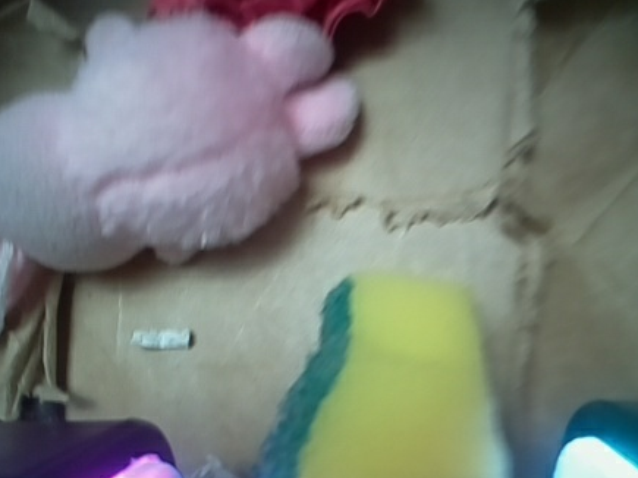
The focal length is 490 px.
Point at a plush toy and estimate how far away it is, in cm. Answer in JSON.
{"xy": [185, 122], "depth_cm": 8.2}
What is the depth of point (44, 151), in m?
0.08
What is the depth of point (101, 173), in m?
0.08
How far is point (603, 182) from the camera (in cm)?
10.1
